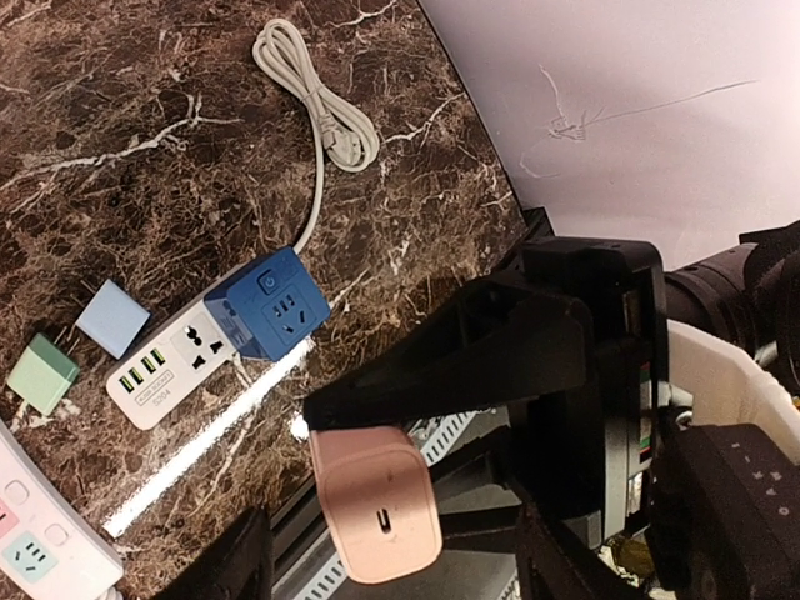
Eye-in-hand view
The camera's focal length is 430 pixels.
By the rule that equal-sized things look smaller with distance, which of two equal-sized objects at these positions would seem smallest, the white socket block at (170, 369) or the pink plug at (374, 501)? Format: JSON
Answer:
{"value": "the white socket block"}
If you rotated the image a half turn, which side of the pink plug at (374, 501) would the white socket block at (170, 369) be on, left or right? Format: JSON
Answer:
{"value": "right"}
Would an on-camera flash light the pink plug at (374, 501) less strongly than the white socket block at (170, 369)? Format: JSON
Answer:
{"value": "no"}
